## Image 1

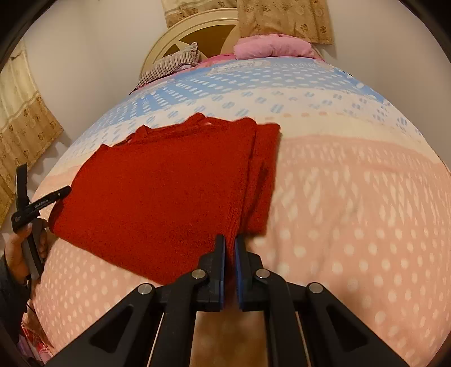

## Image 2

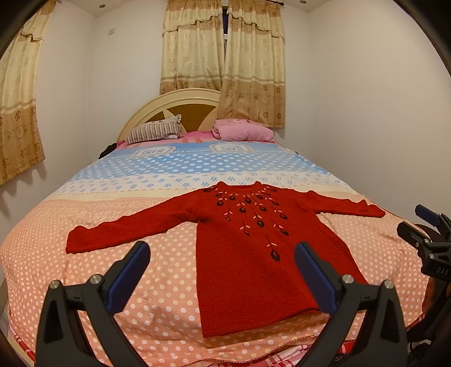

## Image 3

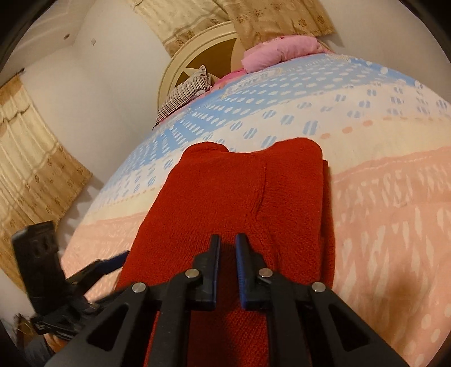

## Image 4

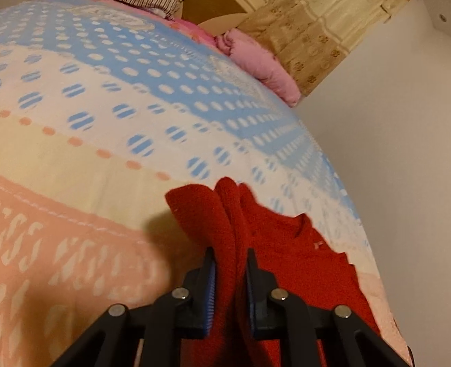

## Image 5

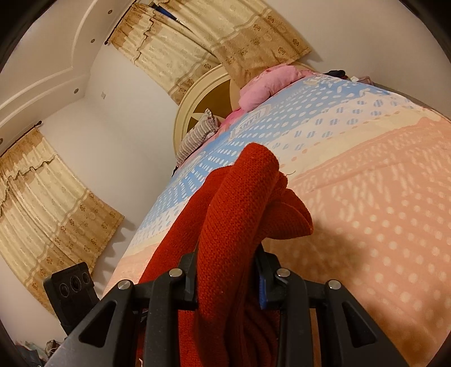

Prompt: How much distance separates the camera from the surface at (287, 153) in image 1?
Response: Approx. 21.0 centimeters

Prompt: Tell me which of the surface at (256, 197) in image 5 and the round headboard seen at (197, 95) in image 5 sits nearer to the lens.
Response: The surface at (256, 197) in image 5

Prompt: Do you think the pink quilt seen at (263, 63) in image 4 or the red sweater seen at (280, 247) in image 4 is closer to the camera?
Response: The red sweater

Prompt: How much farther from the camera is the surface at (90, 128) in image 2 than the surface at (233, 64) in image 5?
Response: 36.7 centimeters

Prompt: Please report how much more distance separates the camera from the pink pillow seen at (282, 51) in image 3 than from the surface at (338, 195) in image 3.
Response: Approx. 59.2 centimeters

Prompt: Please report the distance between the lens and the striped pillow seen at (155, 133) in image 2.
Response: Approx. 156.4 centimeters

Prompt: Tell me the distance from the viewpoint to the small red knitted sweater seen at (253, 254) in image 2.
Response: Approx. 32.8 centimeters

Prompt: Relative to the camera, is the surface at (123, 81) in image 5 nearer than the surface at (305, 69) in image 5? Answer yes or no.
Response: No

